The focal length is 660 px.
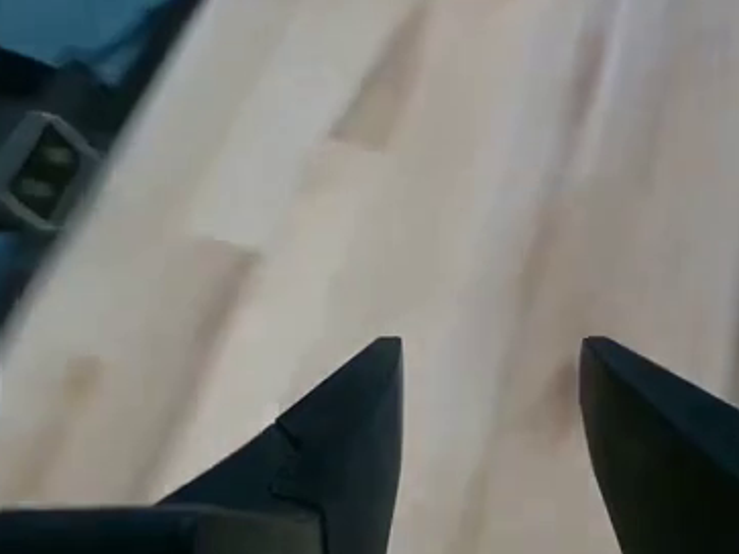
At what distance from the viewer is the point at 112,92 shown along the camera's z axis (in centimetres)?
35.8

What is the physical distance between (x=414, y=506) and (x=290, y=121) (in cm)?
19.8

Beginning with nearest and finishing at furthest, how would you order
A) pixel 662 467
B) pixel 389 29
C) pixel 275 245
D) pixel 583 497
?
1. pixel 662 467
2. pixel 583 497
3. pixel 275 245
4. pixel 389 29

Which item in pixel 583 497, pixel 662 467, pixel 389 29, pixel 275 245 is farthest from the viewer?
pixel 389 29

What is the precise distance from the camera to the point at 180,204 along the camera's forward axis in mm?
333

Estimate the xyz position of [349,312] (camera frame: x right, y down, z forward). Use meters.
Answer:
(-0.008, 0.016, 0.304)

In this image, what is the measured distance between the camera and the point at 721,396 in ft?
0.895

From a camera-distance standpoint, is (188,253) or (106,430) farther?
(188,253)

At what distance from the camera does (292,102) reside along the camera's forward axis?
349 millimetres

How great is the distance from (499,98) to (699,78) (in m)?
0.108

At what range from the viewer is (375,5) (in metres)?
0.369

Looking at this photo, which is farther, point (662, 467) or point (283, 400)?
point (283, 400)

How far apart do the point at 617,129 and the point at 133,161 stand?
0.247m

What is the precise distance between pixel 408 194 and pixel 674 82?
0.513 feet

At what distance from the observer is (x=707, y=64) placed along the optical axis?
335 mm

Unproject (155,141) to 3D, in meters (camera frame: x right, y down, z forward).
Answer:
(-0.108, -0.070, 0.348)

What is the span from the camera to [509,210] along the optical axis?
314 millimetres

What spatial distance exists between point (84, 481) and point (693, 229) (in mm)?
292

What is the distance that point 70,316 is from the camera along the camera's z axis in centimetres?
31.7

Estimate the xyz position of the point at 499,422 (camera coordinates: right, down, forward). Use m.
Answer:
(0.056, 0.062, 0.279)

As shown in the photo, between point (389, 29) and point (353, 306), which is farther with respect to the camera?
point (389, 29)

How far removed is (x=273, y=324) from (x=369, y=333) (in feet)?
0.143

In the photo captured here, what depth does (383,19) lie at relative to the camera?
1.197ft
